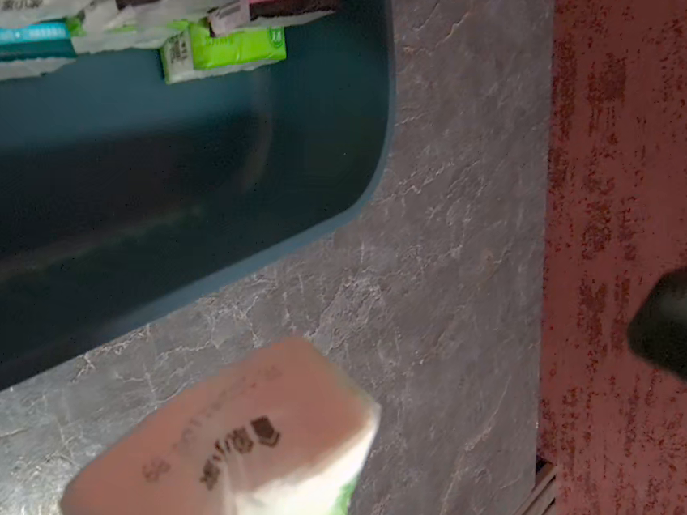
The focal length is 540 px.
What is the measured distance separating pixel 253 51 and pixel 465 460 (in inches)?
15.72

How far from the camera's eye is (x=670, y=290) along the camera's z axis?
0.385ft

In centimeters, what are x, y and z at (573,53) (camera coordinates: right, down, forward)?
(21.1, -18.3, 67.7)

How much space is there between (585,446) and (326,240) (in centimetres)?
51.8

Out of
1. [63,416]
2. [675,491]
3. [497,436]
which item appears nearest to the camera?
[63,416]

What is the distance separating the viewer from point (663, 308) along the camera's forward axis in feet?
0.388

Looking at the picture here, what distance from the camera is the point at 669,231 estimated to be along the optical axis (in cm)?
65.5

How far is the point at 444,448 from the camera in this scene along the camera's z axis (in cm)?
47.8

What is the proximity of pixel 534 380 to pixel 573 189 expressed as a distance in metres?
0.193

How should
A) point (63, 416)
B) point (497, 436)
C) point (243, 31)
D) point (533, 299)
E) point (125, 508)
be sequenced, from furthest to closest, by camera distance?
point (533, 299), point (497, 436), point (243, 31), point (63, 416), point (125, 508)

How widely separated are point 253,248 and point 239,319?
0.310ft

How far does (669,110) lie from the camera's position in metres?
0.646

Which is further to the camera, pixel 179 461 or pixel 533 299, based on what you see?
pixel 533 299

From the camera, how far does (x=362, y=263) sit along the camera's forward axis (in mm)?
365

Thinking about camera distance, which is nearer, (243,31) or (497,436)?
(243,31)

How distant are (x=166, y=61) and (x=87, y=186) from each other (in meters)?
0.059

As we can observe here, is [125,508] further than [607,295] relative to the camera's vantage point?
No

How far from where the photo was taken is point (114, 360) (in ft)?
0.677

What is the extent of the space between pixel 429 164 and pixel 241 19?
0.255 m

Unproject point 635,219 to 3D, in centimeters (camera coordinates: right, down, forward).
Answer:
(27.0, -2.7, 66.7)

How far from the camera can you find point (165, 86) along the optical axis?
8.84 inches

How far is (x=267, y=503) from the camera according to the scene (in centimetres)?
7.7

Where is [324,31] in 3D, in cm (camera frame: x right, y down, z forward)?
(-1.2, -8.9, 25.6)
